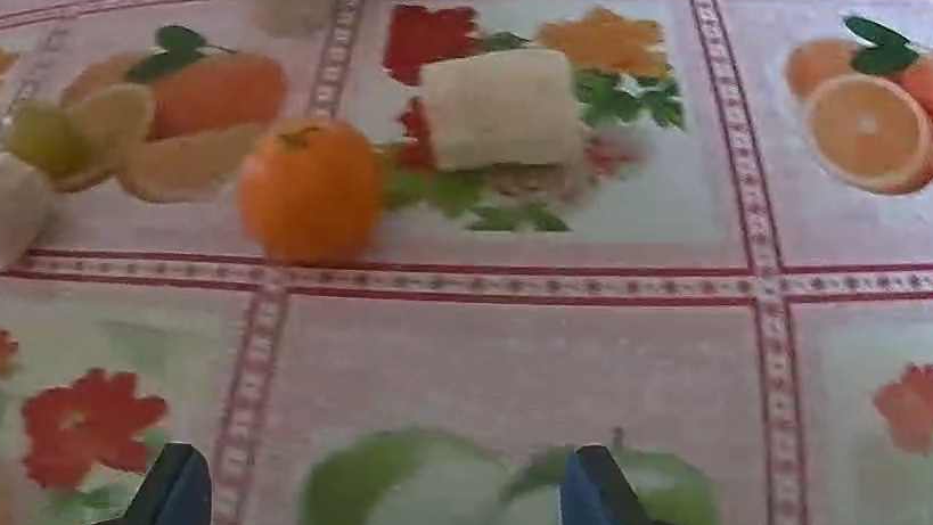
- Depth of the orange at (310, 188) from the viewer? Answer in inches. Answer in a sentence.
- The camera sees the orange at (310, 188) at a depth of 6 inches.
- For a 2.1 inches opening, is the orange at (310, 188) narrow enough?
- yes
